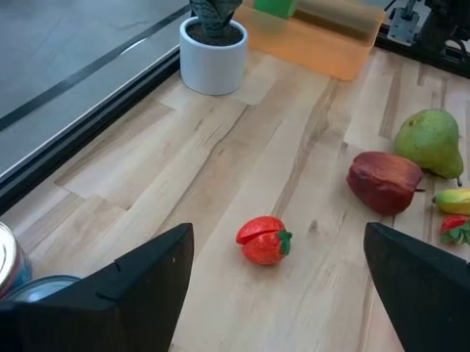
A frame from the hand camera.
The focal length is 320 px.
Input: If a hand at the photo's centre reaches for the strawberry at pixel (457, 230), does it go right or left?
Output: Right.
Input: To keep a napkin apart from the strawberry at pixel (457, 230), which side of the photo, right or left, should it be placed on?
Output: Left.
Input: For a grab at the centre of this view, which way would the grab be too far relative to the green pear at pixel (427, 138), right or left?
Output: Left.
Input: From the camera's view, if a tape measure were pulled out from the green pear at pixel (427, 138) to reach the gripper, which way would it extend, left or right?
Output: Left.
